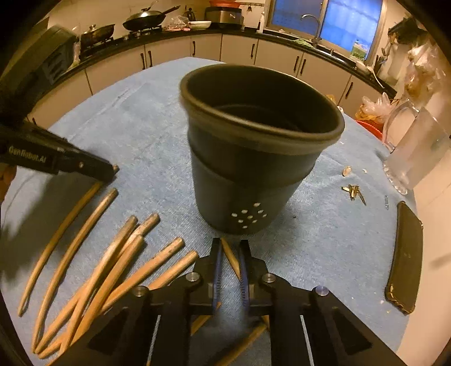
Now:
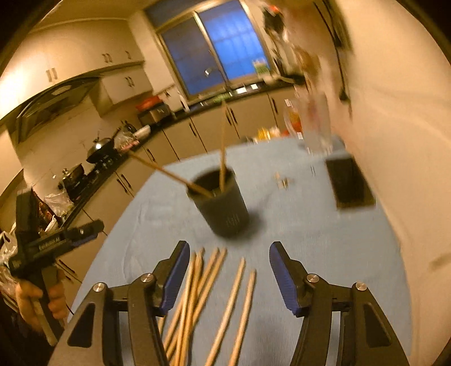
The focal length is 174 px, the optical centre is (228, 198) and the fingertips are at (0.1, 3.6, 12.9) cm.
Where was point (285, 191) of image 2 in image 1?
[349, 204]
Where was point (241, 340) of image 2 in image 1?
out of view
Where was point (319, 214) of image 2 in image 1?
[366, 281]
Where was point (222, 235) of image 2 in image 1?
[207, 219]
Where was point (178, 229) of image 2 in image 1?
[146, 141]
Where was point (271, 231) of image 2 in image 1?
[300, 265]
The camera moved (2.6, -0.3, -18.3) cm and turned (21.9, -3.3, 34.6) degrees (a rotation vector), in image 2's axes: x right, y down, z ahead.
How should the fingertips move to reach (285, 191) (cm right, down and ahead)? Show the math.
In image 1: (349, 204)
Lens distortion: too large to triangulate
Depth ~ 33.6 cm
Right of the camera ~ 11.6 cm
Down from the camera ~ -1.5 cm
From the fingertips = (right, down, depth) - fingertips = (11.6, -1.5, 33.6) - (0.1, 3.6, 12.9) = (11.5, -5.1, 20.7) cm
Between the fingers? no
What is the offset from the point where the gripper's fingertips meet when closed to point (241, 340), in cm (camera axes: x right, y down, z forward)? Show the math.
In image 1: out of view, so can't triangulate
Depth ~ 15.9 cm
Right of the camera ~ 1.6 cm
Down from the camera ~ 17.4 cm
From the fingertips = (right, down, depth) - fingertips = (1.6, 17.4, 15.9) - (0.1, 3.6, 12.9) = (1.5, 13.8, 3.0) cm
Between the fingers? no
